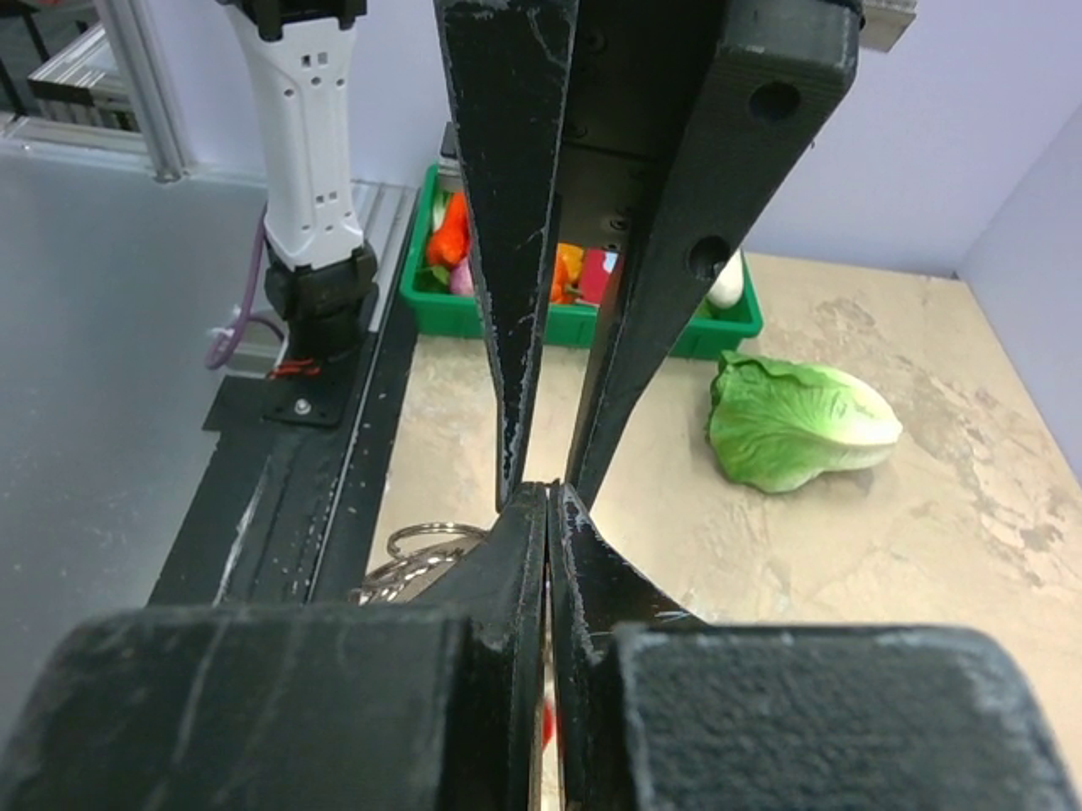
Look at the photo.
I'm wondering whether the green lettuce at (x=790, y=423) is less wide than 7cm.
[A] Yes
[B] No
B
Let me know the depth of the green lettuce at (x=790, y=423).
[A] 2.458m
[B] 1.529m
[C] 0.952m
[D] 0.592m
D
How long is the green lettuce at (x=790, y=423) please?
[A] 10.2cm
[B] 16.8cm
B
